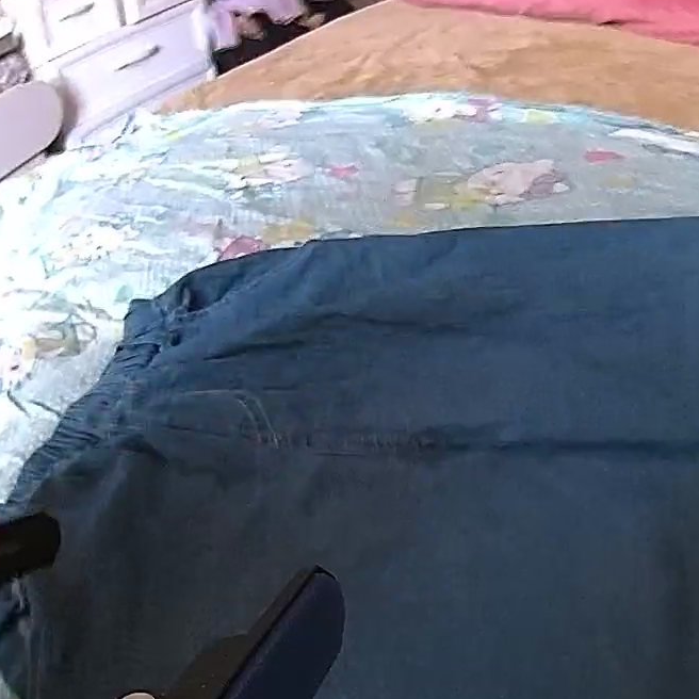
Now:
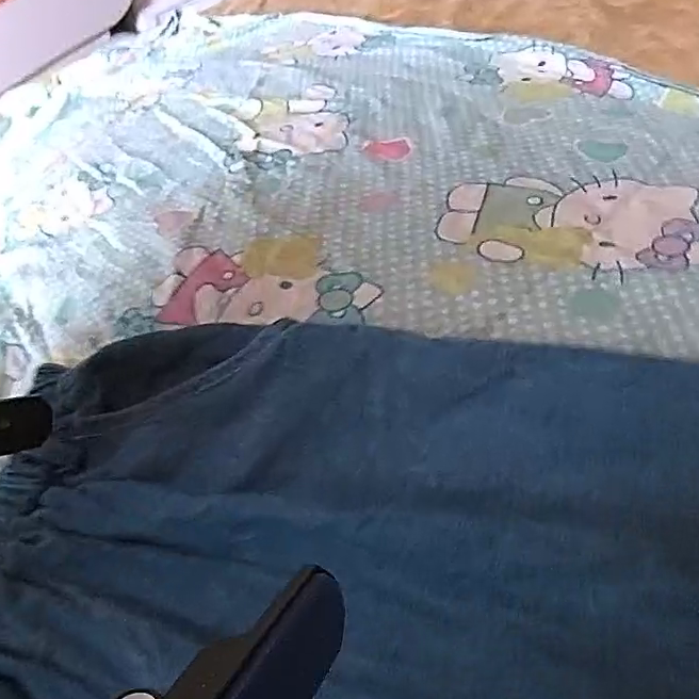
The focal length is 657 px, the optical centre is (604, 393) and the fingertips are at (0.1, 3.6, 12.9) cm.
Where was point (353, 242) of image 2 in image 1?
[338, 218]
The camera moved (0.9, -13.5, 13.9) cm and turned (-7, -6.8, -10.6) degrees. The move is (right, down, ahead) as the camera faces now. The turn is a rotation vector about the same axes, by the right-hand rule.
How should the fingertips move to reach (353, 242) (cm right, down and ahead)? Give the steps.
In image 1: (338, 218)
Lens distortion: too large to triangulate
Estimated depth ≈ 28.7 cm
Right of the camera ≈ -11.8 cm
Down from the camera ≈ -7.1 cm
Offset = (right, down, depth) - fingertips = (-11.8, -7.1, 28.7) - (0.1, 3.6, 12.9) = (-11.9, -10.7, 15.8) cm
Would closing now pinch that exact spot? no
